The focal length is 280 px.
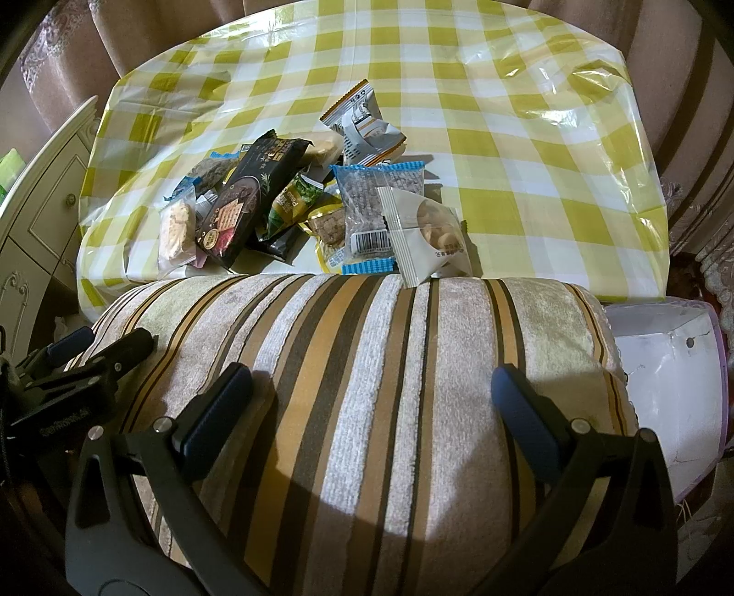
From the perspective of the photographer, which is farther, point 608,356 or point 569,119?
point 569,119

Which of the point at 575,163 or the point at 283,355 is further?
the point at 575,163

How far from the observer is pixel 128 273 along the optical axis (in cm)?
24.9

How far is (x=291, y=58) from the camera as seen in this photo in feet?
1.346

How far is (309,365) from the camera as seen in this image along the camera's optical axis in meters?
0.114

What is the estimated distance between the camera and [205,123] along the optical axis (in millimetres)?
388

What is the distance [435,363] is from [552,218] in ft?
0.684

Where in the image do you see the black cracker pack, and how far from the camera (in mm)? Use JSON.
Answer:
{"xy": [248, 202], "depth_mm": 203}

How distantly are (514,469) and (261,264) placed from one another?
22.5 centimetres

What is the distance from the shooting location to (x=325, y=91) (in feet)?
1.226

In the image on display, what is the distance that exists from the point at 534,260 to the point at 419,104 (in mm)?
271

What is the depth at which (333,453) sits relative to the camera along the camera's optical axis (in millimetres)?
85

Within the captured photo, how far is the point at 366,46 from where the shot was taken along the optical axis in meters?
0.391

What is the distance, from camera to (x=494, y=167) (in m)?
0.260

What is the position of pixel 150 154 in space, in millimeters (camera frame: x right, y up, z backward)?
(-399, 239, -354)

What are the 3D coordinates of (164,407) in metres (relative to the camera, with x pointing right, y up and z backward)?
(-0.097, -0.057, -0.097)

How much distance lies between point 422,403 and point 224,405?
0.233 ft

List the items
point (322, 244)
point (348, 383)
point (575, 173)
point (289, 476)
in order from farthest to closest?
point (575, 173) > point (322, 244) > point (348, 383) > point (289, 476)
